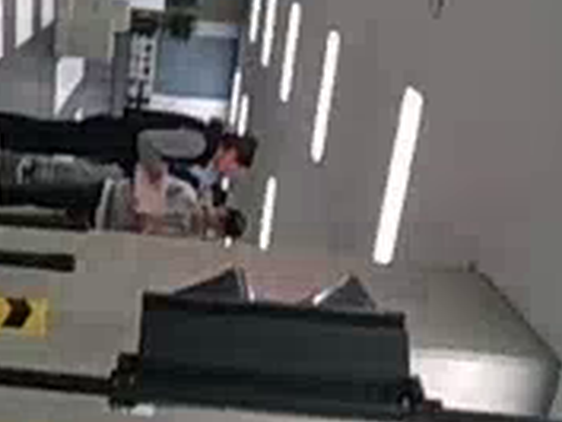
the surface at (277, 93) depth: 9.27 meters
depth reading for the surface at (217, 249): 3.20 meters
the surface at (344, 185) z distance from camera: 5.97 meters
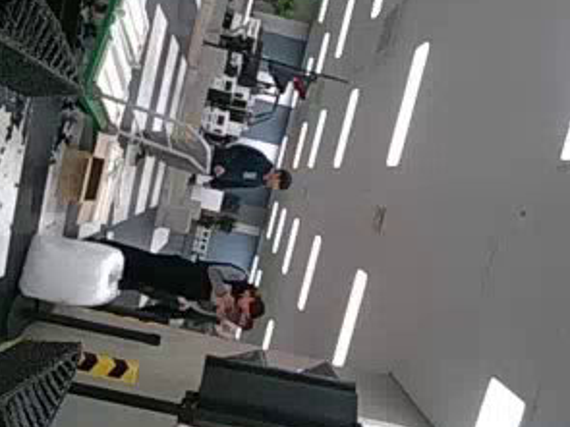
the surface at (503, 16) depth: 3.25 meters
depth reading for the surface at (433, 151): 3.76 meters
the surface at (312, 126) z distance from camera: 9.91 meters
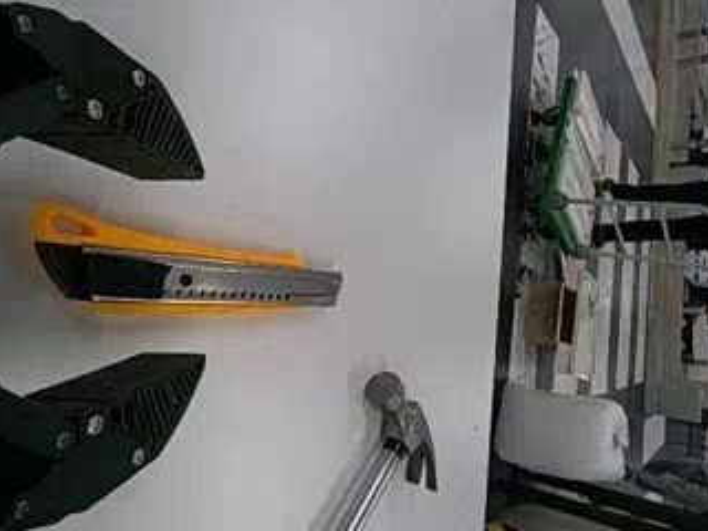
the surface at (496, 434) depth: 2.23 meters
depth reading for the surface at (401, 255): 0.35 meters
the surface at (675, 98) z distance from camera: 6.01 meters
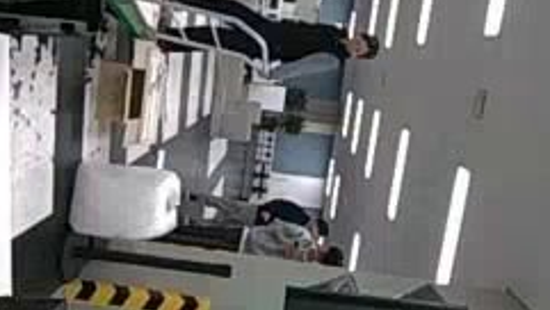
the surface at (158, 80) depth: 3.28 meters
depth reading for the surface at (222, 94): 7.14 meters
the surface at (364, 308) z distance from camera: 1.92 meters
